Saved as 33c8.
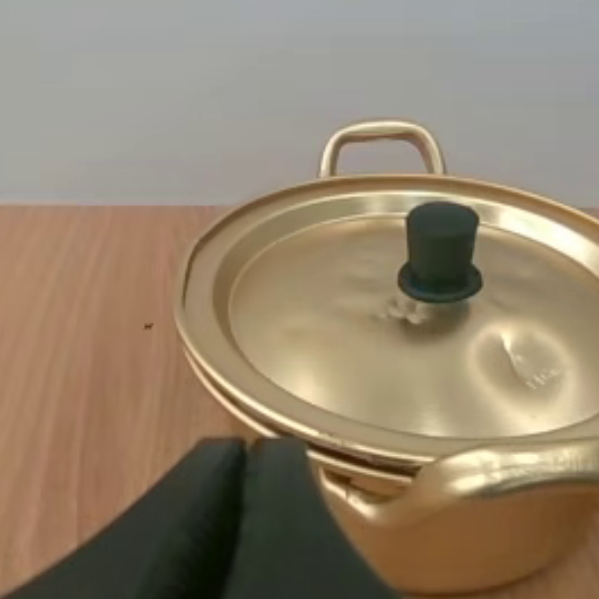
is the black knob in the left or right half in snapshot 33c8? Right
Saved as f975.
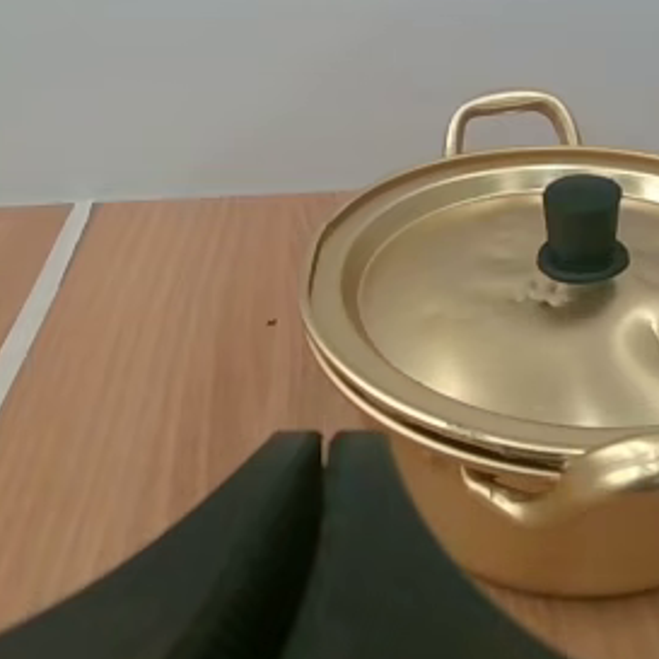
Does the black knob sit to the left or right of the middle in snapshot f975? Right
